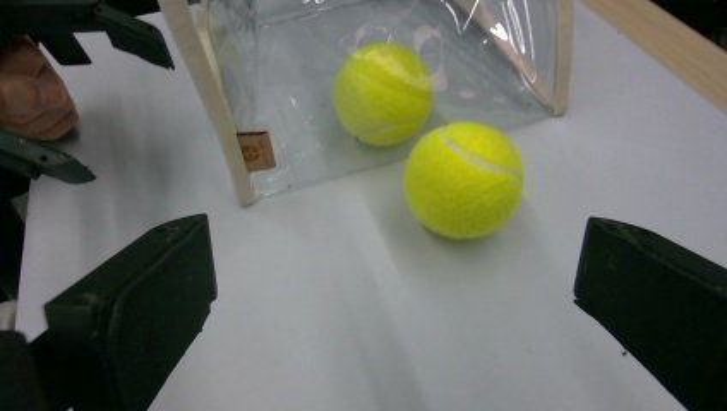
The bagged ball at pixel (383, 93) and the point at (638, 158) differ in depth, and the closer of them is the bagged ball at pixel (383, 93).
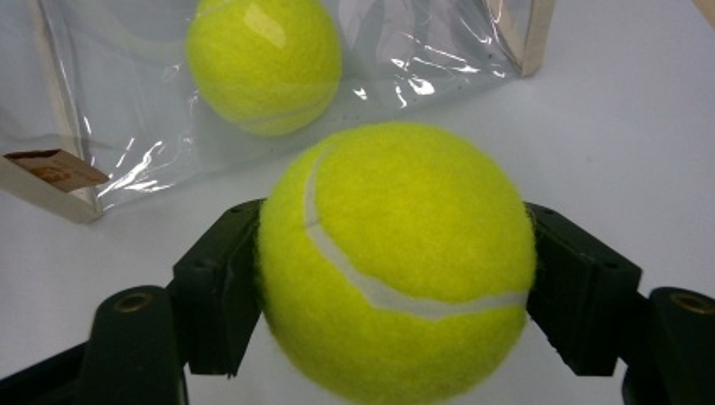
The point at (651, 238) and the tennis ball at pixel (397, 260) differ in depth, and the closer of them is the tennis ball at pixel (397, 260).
